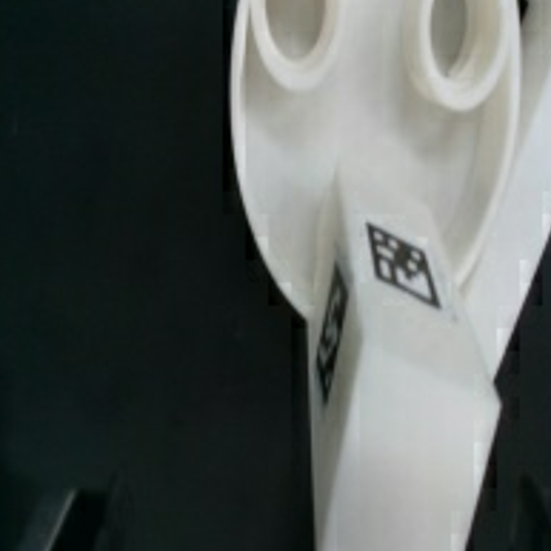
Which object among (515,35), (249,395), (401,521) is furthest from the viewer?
(249,395)

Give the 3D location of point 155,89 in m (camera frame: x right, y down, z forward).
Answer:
(-0.047, -0.041, 0.179)

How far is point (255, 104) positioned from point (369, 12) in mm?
47

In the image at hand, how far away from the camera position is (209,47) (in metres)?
0.177

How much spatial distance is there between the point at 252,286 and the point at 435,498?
10.1cm

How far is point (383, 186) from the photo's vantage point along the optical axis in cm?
15.6

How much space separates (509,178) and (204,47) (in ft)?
0.384

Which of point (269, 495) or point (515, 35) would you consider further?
point (269, 495)

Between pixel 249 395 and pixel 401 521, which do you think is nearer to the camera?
pixel 401 521

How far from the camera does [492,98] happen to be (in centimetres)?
16.5

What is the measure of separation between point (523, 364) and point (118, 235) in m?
0.180

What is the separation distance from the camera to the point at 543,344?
0.655 feet

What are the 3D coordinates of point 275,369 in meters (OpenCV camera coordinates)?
(0.000, 0.023, 0.198)

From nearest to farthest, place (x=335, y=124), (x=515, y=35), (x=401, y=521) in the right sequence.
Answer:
(x=401, y=521) → (x=515, y=35) → (x=335, y=124)

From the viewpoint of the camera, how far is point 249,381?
199 mm

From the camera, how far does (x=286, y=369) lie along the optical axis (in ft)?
0.651

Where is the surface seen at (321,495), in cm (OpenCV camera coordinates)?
(1.2, 3.2, 11.5)

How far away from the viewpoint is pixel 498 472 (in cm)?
20.9

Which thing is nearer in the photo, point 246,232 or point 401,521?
point 401,521

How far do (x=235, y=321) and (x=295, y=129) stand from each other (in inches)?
2.11

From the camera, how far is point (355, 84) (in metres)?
0.172

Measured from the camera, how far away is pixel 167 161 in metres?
0.184

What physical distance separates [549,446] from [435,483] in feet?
0.448
